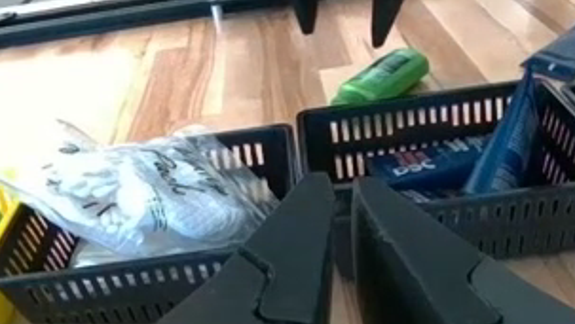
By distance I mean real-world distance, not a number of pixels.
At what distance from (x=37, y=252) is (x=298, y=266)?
297 millimetres

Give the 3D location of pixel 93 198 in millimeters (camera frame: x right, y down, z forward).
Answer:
(-94, 17, 302)

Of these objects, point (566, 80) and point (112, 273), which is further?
point (566, 80)

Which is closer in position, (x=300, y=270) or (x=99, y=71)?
(x=300, y=270)

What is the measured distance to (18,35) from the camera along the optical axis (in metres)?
0.759

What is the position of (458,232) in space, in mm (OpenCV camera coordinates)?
(83, 34, 302)

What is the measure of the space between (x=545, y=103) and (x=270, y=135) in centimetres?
16.3

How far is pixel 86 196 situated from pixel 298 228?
240mm

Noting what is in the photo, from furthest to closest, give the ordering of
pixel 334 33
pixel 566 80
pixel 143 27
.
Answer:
pixel 143 27
pixel 334 33
pixel 566 80

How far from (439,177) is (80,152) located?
0.199 meters

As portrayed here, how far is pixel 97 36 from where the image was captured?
0.748m

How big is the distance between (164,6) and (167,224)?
1.698ft

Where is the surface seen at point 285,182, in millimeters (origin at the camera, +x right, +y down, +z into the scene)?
(-1, 12, 378)

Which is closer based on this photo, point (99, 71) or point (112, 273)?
point (112, 273)

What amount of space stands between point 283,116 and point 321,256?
0.424 m

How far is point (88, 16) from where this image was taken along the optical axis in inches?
30.45

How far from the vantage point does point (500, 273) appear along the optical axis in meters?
0.071

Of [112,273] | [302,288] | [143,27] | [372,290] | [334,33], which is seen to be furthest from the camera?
[143,27]

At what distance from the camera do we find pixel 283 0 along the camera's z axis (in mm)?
734

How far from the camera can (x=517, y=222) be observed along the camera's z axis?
0.300m

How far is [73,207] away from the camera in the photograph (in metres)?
0.300

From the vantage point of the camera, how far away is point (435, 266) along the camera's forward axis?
2.86 inches

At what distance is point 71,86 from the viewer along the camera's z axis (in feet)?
2.031
